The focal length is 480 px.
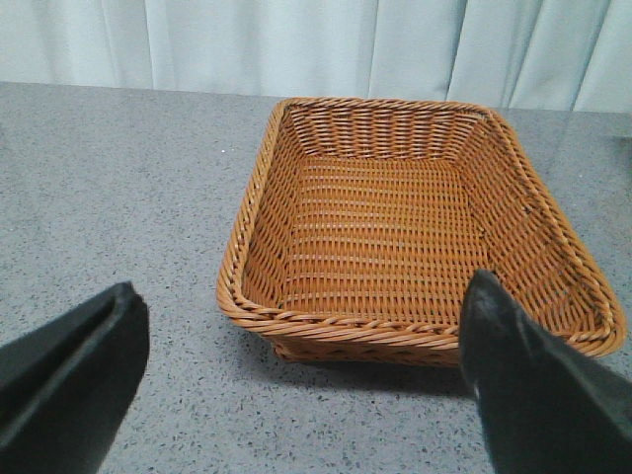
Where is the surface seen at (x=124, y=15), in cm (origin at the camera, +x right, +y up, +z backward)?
(-25.5, 26.5, -64.9)

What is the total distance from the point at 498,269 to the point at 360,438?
183mm

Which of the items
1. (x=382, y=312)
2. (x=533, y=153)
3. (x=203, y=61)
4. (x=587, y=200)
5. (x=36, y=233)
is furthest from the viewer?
(x=203, y=61)

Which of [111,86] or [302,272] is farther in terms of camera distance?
[111,86]

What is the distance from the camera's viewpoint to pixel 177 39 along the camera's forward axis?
0.66 metres

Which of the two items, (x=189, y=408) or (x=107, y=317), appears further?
(x=189, y=408)

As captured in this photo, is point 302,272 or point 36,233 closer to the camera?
point 302,272

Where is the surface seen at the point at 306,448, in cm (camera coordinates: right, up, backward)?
(-0.6, -13.3, -27.8)

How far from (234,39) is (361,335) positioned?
1.724 ft

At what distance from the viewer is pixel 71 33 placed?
0.67 m

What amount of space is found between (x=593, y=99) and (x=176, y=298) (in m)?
0.66

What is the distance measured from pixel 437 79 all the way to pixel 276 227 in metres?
0.41

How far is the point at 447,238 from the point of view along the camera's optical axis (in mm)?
427

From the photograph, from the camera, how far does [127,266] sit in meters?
0.40

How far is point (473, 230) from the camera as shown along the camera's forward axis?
0.44 m

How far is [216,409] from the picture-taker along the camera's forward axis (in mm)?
296

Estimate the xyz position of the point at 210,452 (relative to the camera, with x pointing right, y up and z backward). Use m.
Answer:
(-0.060, -0.133, -0.274)

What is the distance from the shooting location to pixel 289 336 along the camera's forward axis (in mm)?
265

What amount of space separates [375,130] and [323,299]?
0.24 m

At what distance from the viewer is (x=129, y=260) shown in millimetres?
404

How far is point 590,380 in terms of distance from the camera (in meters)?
0.07

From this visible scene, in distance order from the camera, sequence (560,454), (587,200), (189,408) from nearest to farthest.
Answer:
(560,454) → (189,408) → (587,200)

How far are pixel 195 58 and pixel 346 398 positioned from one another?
0.54 metres
